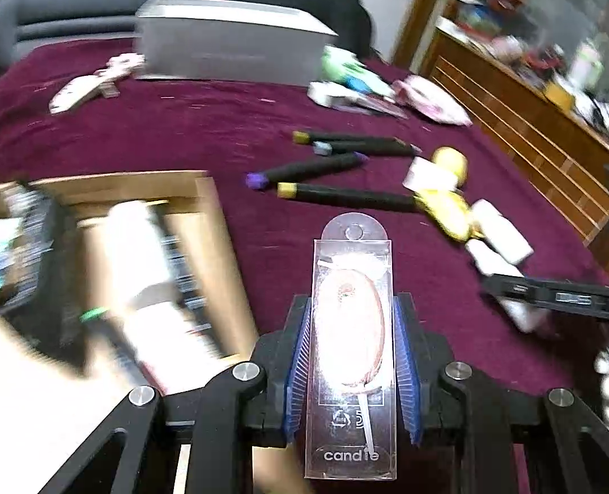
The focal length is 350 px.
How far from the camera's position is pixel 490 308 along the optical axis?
27.6 cm

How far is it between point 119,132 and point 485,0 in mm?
1298

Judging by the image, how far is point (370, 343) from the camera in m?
0.106

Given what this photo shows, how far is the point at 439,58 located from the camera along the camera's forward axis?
1.230 m

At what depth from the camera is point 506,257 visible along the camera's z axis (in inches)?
12.11

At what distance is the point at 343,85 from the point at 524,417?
1.880 feet

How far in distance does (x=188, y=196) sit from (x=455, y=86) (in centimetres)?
126.5

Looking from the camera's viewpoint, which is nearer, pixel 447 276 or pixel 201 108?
pixel 447 276

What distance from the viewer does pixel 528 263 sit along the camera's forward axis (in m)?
0.334

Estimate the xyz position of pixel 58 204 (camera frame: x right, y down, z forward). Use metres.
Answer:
(-0.165, -0.024, 0.187)

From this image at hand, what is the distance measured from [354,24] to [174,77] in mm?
1256

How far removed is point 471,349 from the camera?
242mm

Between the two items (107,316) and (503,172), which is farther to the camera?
(503,172)

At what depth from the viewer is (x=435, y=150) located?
18.35 inches

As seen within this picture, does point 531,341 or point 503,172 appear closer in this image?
point 531,341

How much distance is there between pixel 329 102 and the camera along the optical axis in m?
0.468

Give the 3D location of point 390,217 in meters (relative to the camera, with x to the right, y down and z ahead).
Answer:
(0.084, -0.029, 0.332)
